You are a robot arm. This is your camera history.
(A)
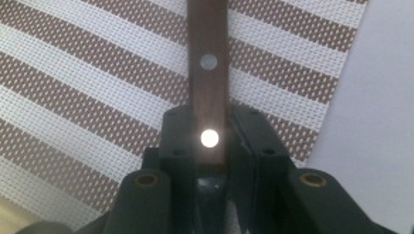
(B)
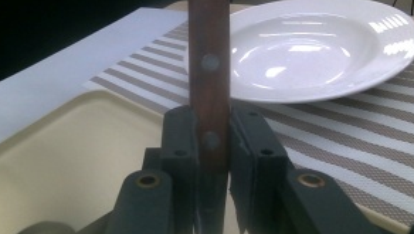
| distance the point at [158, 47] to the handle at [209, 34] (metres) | 0.364 |
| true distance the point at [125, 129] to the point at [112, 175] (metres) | 0.057 |
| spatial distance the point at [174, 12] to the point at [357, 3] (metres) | 0.306 |
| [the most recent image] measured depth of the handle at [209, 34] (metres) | 0.089 |
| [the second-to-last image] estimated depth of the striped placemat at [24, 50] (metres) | 0.115 |
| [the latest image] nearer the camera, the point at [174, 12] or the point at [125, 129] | point at [125, 129] |
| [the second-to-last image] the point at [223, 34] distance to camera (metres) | 0.092 |
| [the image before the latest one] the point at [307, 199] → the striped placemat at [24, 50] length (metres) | 0.114 |
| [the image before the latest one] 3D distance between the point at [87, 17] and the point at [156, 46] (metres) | 0.031 |
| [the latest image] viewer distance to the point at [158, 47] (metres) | 0.438 |
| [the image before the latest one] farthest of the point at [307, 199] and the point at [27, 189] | point at [27, 189] |
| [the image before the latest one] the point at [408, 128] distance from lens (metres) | 0.113 |
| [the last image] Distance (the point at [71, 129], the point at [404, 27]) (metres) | 0.328 |
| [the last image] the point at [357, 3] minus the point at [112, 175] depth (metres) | 0.092 |
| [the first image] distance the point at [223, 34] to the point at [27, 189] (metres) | 0.085 |
